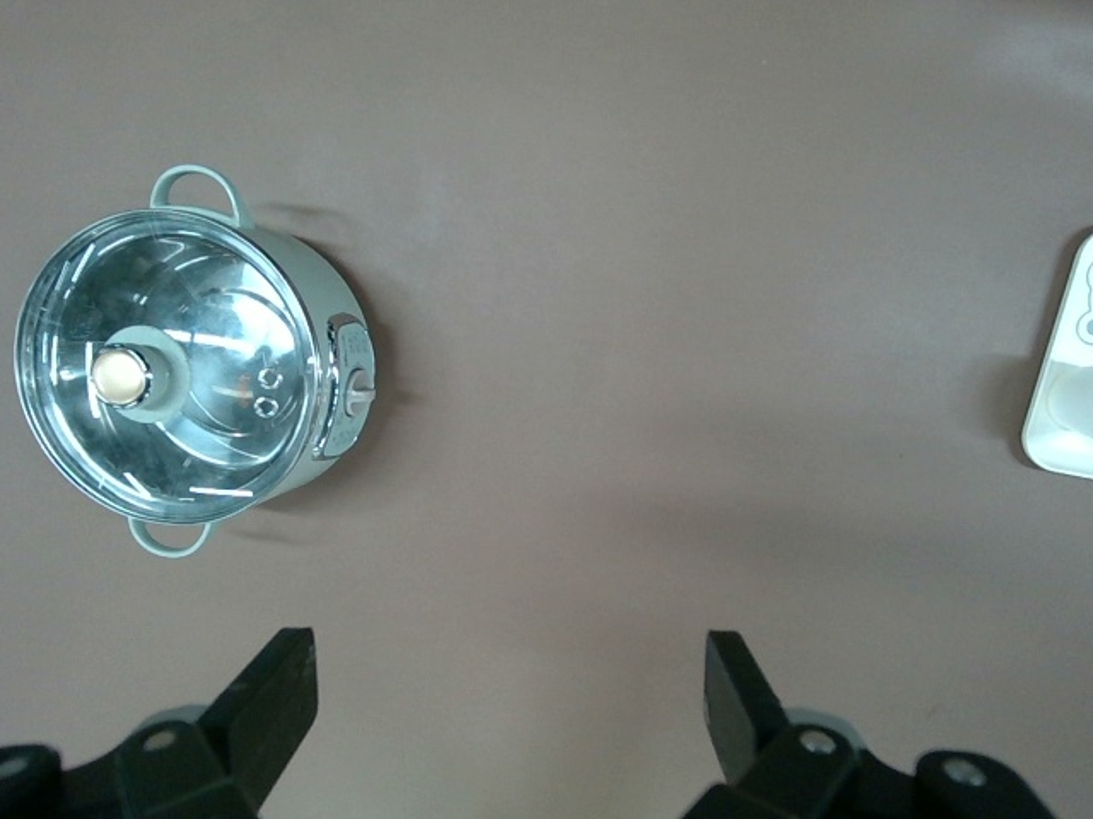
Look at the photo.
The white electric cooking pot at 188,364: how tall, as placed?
about 7.4 inches
